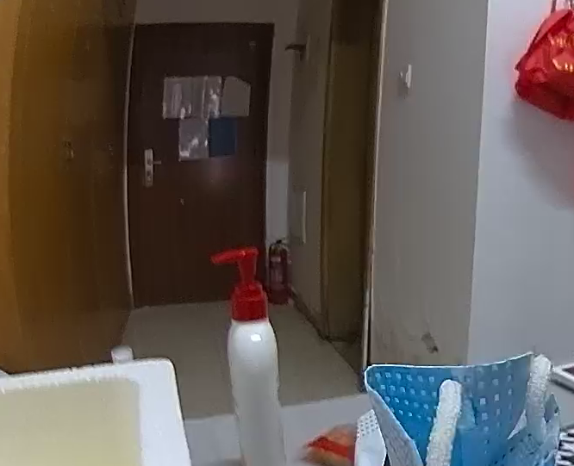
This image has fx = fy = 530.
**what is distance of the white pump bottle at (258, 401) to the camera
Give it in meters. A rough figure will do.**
0.4

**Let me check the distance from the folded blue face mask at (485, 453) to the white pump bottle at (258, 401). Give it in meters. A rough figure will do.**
0.3

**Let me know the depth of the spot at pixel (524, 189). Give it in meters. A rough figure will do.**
1.4

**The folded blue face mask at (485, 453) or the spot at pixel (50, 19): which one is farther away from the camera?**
spot at pixel (50, 19)

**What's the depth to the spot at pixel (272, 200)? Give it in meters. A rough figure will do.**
4.0

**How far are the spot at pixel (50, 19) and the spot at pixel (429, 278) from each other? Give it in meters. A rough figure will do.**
1.5

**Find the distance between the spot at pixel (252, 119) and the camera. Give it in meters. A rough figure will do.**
3.9

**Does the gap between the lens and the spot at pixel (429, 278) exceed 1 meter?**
Yes.

